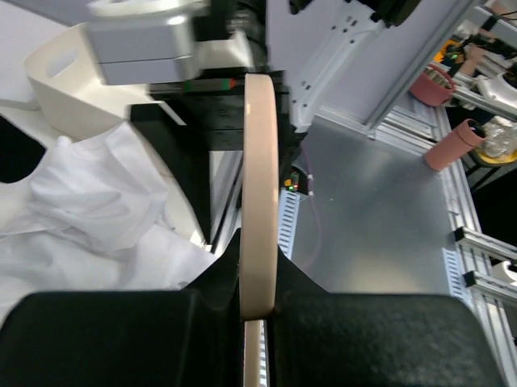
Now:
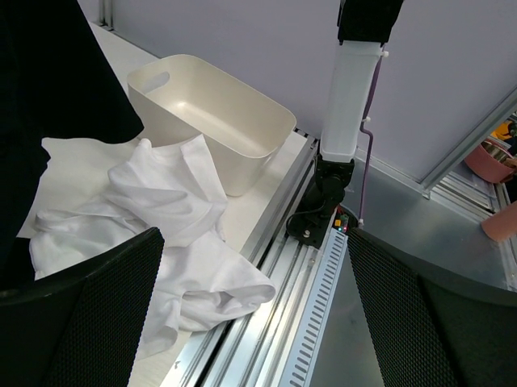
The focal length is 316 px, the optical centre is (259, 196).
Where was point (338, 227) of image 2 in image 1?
[289, 187]
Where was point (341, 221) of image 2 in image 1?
[291, 180]
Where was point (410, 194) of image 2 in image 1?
[356, 138]
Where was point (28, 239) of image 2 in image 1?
out of view
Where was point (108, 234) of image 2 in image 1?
[46, 250]
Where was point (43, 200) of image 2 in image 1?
out of view
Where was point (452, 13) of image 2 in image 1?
out of view
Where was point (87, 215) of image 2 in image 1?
[18, 234]
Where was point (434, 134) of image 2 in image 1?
[373, 73]
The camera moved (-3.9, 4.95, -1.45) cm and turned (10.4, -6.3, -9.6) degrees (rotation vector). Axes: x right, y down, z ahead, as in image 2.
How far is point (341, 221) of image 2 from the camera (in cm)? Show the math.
Same point in image 1: (291, 180)
Lens distortion: small
With the camera's turn undone = (291, 180) rotated by (-10.4, 6.3, 9.6) degrees = (324, 246)
Parallax in y = 246 - 221 = 25 px
Pixels from centre = 246 - 196 = 50 px
Depth = (focal length * move down - pixels from centre * move ahead) / parallax = (316 * 4.95 - 50 * (-1.45)) / 25 = (1564.2 - (-72.5)) / 25 = 1636.7 / 25 = 65.5 cm
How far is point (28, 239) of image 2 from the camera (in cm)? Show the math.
Same point in image 1: out of view, so can't triangulate
Estimated depth ~ 42.5 cm
